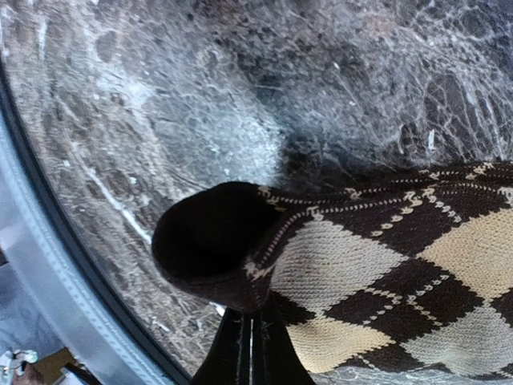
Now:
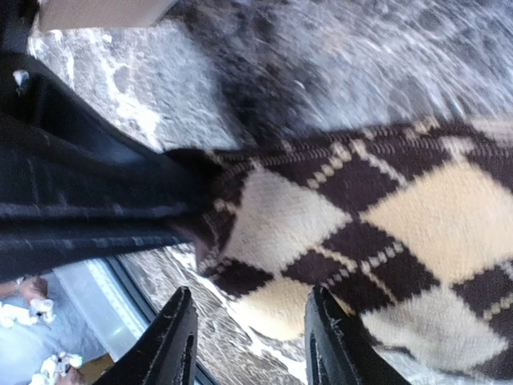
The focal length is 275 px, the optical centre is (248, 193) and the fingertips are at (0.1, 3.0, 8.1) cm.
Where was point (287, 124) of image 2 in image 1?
[315, 106]
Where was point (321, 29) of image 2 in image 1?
[364, 10]
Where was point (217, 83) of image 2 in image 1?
[233, 55]
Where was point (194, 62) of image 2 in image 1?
[205, 29]
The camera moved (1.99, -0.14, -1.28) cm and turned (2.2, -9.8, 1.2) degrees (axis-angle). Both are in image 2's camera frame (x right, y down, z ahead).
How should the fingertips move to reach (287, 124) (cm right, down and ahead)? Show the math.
In image 1: (315, 106)
Lens distortion: small
Corrected for the turn = (315, 106) rotated by (-2.2, 9.8, -1.2) degrees = (365, 111)
Shift in x = 365 - 287 = 78 px
Pixels from centre = 365 - 248 = 117 px
Depth = (focal length * move right - pixels from centre * move ahead) / shift = (275 * 1.99 - 117 * (-1.28)) / 78 = (547.25 - (-149.76)) / 78 = 697.01 / 78 = 8.9 cm
Right of the camera = (x - centre x) * depth / focal length = (287 - 248) * 8.9 / 275 = 1.3 cm
Down from the camera = (y - centre y) * depth / focal length = (124 - 193) * 8.9 / 275 = -2.2 cm
Offset = (right, down, depth) - fingertips = (1.3, -2.2, 8.9) - (0.1, 3.0, 8.1) = (1.2, -5.2, 0.8) cm
Between the fingers? no
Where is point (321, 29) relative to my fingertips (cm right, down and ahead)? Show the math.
In image 1: (364, 10)
Lens distortion: too large to triangulate
Estimated depth ~ 6.9 cm
Right of the camera ~ 2.1 cm
Down from the camera ~ -4.8 cm
Offset = (right, down, depth) - fingertips = (2.1, -4.8, 6.9) - (0.1, 3.0, 8.1) = (2.0, -7.8, -1.2) cm
Between the fingers? no
